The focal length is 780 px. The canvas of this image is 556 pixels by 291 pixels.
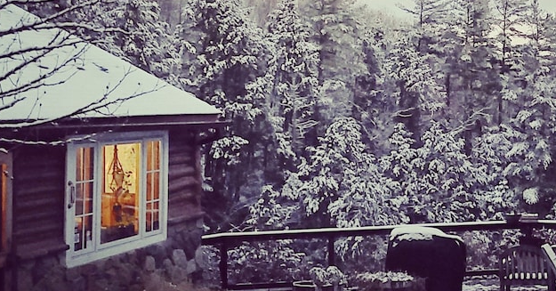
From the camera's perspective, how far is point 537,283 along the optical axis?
29.2ft

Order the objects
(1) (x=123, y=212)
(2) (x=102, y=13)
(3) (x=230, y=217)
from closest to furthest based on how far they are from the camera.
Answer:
1. (2) (x=102, y=13)
2. (1) (x=123, y=212)
3. (3) (x=230, y=217)

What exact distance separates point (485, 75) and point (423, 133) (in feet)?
8.66

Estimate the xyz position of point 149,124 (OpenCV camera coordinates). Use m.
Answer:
(-1.40, -0.24, 8.74)

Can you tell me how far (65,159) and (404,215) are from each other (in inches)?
488

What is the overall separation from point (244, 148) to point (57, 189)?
1214 cm

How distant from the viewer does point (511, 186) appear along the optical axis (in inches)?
812

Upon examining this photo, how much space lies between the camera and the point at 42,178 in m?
8.07

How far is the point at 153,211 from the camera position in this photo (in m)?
9.63

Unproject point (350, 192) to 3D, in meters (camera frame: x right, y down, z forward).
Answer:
(1.80, 1.16, 19.15)

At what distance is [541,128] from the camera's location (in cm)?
2057

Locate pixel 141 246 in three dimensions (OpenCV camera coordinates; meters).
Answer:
(-1.56, 1.16, 9.25)

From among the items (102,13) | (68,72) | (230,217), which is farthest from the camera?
(230,217)

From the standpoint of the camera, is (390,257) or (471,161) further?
(471,161)

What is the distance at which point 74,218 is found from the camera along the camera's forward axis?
842 cm

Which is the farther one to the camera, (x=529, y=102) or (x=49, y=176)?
(x=529, y=102)

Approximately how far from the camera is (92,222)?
28.8 ft

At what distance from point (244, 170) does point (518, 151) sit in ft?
23.7

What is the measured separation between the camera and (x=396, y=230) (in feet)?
30.2

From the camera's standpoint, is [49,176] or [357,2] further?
[357,2]

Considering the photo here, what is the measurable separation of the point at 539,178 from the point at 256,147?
24.8ft

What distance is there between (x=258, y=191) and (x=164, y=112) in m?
11.7

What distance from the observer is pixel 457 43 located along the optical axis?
2196 centimetres
